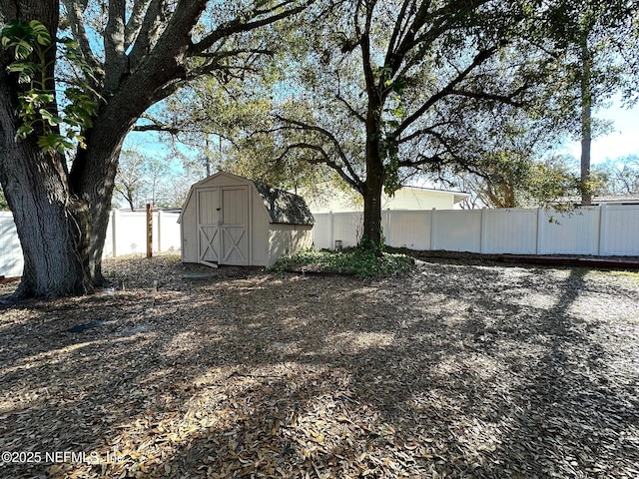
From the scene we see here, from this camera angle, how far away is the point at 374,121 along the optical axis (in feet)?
23.7

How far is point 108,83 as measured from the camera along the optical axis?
5062 mm

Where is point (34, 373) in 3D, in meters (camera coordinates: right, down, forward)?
(-2.28, 1.07, 2.46)

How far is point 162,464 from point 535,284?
6.63 m

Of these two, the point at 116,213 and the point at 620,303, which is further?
the point at 116,213

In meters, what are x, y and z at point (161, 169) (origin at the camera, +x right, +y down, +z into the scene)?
(-12.46, -5.54, 24.31)

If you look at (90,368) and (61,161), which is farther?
(61,161)

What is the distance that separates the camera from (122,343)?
3.07 meters

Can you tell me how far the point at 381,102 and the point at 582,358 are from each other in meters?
6.02

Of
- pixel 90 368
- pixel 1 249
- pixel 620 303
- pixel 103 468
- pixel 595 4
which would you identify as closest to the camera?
pixel 103 468

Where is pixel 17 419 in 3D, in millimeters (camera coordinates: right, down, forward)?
(-1842, 1099, 1883)

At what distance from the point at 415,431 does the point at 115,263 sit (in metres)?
9.11

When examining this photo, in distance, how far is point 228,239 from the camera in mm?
8180

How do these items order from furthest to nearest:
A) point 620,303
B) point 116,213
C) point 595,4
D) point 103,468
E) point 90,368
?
point 116,213 → point 620,303 → point 595,4 → point 90,368 → point 103,468

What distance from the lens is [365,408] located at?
2.02 m

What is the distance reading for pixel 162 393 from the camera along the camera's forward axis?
7.09 feet

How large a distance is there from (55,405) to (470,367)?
3.08m

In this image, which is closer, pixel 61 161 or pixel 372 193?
pixel 61 161

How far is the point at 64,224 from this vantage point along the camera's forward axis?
432 cm

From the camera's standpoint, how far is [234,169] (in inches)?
450

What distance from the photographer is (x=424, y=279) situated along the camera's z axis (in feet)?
20.5

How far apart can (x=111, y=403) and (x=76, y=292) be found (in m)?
3.33

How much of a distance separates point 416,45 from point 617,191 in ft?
79.8
